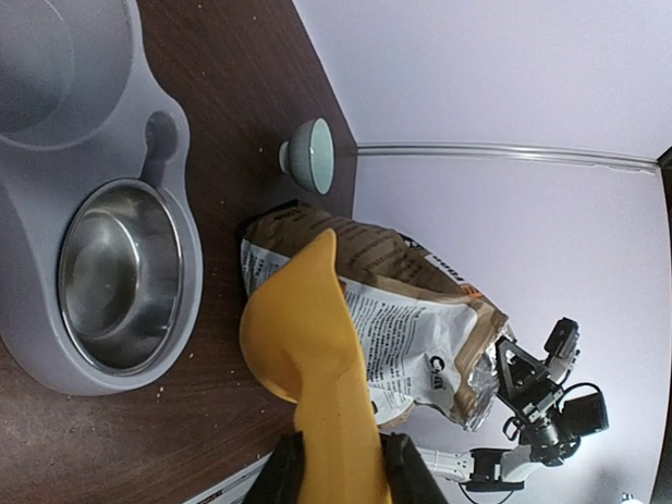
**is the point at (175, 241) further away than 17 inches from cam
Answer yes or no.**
No.

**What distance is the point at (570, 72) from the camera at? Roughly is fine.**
61 centimetres.

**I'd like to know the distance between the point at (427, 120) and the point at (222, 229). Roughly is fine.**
69 centimetres.

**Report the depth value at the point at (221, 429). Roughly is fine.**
37 centimetres.

